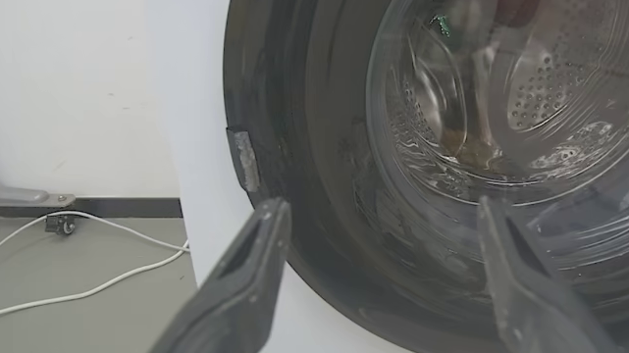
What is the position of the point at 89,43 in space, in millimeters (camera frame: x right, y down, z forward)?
(-425, -255, 995)

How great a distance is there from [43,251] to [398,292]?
947 mm

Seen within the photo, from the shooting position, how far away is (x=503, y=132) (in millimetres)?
419

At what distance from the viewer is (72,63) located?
3.350 ft

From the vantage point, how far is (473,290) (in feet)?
1.364

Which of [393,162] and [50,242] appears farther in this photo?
[50,242]

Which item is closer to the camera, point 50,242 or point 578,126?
point 578,126

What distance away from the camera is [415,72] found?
38.8 cm

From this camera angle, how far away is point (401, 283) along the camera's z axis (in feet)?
1.364

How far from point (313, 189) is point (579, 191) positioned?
0.255 meters

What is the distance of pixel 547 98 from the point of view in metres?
0.400

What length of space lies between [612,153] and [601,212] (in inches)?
2.21

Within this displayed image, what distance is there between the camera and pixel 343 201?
39.0 cm

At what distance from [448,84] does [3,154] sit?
42.46 inches

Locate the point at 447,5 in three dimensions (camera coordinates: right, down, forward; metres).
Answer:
(0.102, -0.132, 0.359)

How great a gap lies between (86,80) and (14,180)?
12.85 inches

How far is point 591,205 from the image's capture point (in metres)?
0.418

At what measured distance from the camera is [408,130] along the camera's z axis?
0.409 metres

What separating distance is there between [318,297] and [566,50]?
0.313 meters

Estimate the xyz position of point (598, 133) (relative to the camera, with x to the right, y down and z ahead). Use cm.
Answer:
(25.8, -4.0, 40.5)

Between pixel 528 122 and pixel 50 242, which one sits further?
pixel 50 242
